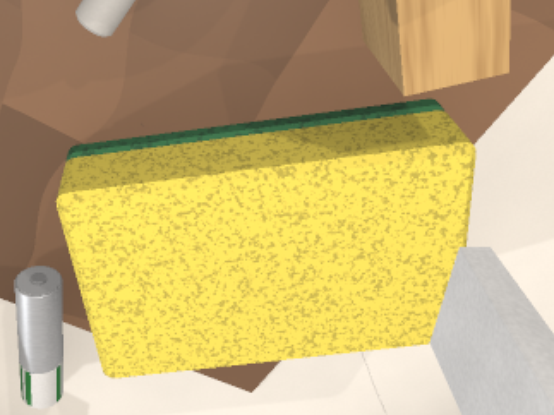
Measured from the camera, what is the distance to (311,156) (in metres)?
0.164

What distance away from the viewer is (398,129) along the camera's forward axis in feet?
0.566

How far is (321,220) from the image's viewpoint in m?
0.171

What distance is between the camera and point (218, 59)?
16.9 centimetres

